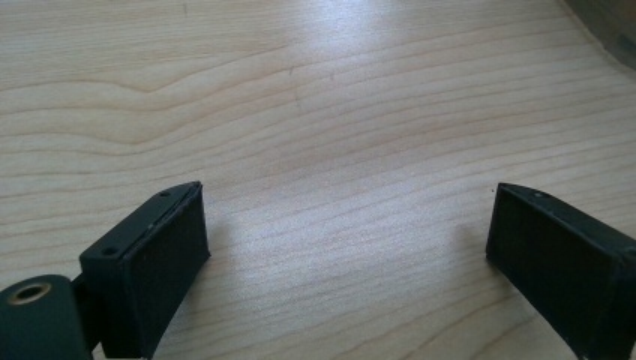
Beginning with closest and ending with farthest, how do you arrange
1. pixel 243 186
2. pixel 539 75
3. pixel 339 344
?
pixel 339 344
pixel 243 186
pixel 539 75

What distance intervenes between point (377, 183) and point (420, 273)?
0.032 m

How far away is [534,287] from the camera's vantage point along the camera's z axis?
68mm

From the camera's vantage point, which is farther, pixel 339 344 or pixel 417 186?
pixel 417 186

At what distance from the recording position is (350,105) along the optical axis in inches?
4.94

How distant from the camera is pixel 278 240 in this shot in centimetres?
10.1

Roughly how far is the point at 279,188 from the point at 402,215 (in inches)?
1.62

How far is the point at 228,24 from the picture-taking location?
0.481ft

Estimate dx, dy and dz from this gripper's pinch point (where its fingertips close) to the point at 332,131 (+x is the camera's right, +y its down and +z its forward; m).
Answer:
(-0.004, -0.025, 0.006)

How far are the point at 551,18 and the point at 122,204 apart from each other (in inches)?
7.72

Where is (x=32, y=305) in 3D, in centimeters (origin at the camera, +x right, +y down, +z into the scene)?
(-4.7, 2.1, 5.4)

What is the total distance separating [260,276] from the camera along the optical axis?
3.77 inches

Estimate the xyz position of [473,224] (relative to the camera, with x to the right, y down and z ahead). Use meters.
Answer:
(0.049, 0.014, 0.104)

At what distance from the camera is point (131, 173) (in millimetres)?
111

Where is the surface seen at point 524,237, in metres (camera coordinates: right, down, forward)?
(0.045, 0.013, 0.071)

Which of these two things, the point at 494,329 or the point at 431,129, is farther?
the point at 431,129

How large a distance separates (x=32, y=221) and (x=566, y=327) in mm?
145

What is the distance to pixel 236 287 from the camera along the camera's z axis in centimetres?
9.4

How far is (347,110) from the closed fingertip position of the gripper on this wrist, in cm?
3.6

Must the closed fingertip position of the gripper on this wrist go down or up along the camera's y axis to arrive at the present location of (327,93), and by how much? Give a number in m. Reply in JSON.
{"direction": "up", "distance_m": 0.041}

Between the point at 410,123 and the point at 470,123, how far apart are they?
0.023 m

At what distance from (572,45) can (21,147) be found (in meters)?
0.225

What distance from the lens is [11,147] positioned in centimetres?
11.6

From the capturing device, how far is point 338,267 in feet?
0.319

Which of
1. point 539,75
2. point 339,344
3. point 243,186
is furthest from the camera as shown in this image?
point 539,75

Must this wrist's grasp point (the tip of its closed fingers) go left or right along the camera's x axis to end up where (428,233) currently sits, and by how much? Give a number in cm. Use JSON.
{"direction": "right", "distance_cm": 2.5}
